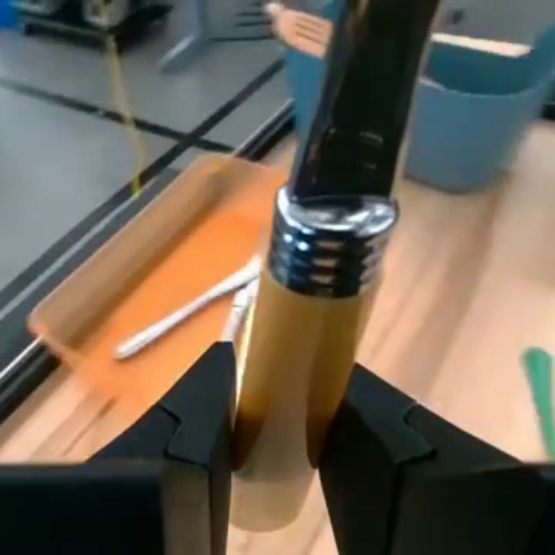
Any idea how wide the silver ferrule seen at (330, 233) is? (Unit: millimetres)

13 millimetres

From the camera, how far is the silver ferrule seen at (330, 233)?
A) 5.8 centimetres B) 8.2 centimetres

A)

